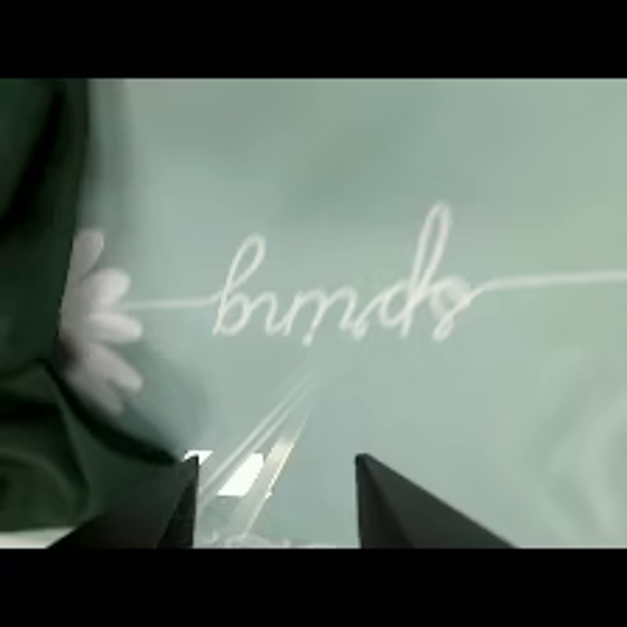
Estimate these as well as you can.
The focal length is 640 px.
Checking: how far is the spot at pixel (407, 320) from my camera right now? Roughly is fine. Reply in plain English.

Around 225 mm.

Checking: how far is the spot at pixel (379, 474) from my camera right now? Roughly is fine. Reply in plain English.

About 176 mm from the camera.

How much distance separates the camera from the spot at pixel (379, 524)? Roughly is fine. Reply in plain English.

It's about 169 mm away.

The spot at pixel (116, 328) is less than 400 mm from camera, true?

yes

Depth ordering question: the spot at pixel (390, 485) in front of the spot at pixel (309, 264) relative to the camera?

yes

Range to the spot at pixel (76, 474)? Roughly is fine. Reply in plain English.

The depth is 307 mm.

